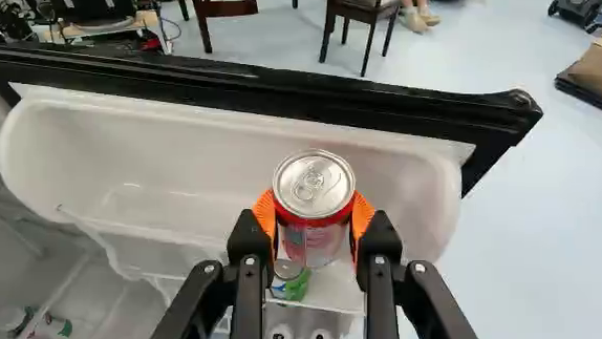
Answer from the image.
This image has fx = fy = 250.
[request] narrower than 4 inches, the drink can at <313, 179>? Answer yes or no.
[reply] Yes
[request] Please give distance of the drink can at <313, 179> from the green can at <292, 276>. Measure in inches. Round it.
[reply] Best guess: 9 inches.
[request] I want the one farther from the camera, the green can at <292, 276> or the drink can at <313, 179>.
[reply] It would be the green can.
